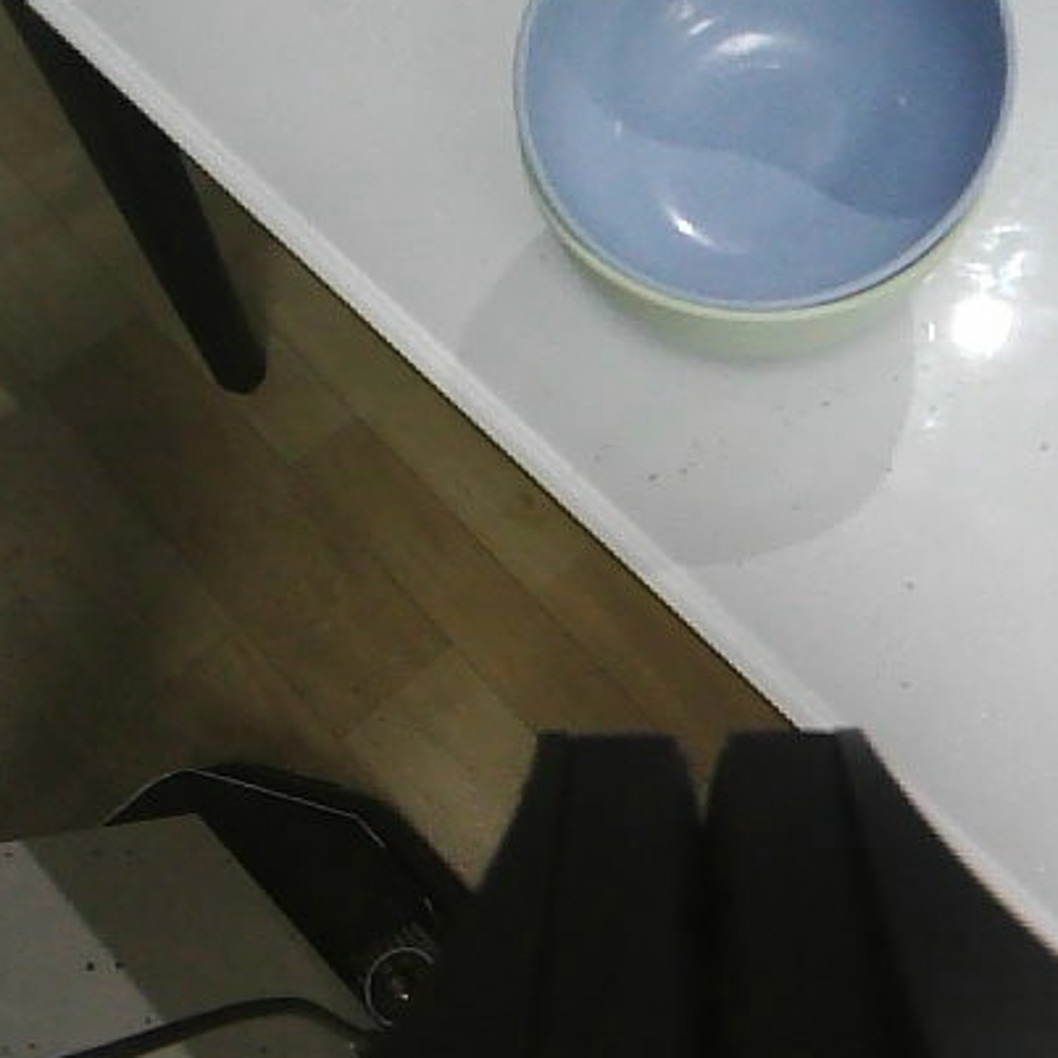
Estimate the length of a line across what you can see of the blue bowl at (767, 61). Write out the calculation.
Real span ≈ 13.2 cm
Edge pixels: (517, 96), (1004, 96)
Span in pixels = 1004 - 517 = 487 px
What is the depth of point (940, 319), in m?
0.405
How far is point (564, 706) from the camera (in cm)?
108.7
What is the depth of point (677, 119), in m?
0.405
